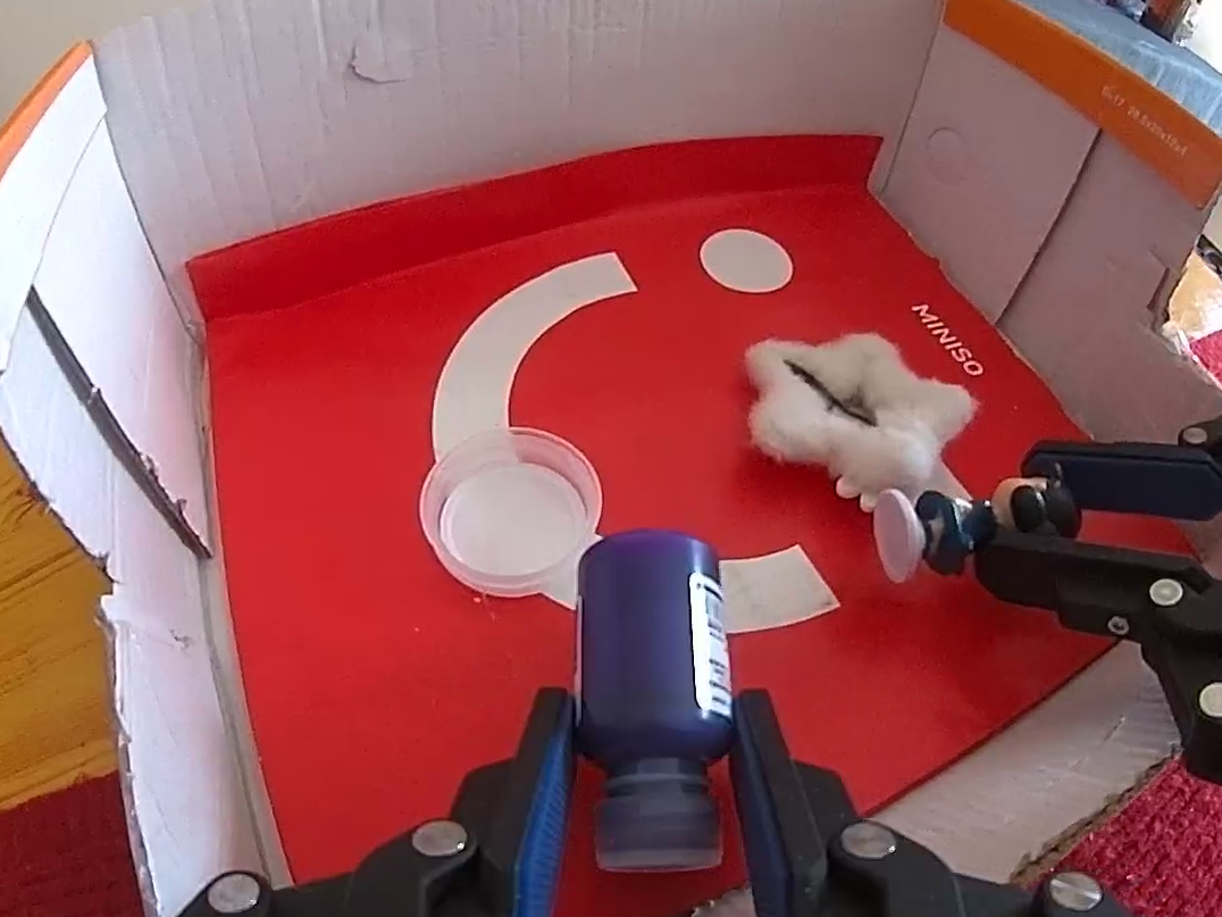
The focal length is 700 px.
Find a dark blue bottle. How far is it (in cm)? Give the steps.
Location: (652, 644)
Opposite edges: (653, 530), (653, 873)
Size in pixels = 873 - 530 = 343 px
Actual size: about 5.8 cm
Distance from the camera = focal length * actual size / size in pixels = 700 * 5.8 / 343 = 11.8 cm
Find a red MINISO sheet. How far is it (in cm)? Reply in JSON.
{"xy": [379, 678], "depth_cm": 13.9}
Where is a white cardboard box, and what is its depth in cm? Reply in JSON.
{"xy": [448, 42], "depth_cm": 15.2}
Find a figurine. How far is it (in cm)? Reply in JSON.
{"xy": [947, 531], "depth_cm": 14.0}
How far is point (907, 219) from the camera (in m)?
0.252
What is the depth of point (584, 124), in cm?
19.2
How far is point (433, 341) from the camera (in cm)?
18.9
